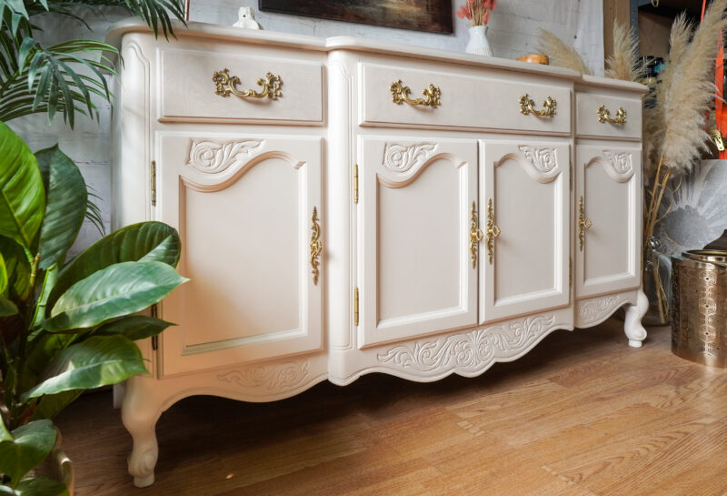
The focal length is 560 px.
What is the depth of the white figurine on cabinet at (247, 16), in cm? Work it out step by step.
Edges: (232, 26), (261, 26)
True size ≈ 7.2 cm
Apparent size = 261 − 232 = 29 px
Distance = focal length × true size ÷ apparent size = 560 × 7.2 ÷ 29 = 139.0 cm
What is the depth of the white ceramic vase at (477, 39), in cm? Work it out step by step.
Edges: (480, 25), (481, 55)
True size ≈ 10.2 cm
Apparent size = √((481 − 480)² + (55 − 25)²) = 30 px
Distance = focal length × true size ÷ apparent size = 560 × 10.2 ÷ 30 = 190.4 cm
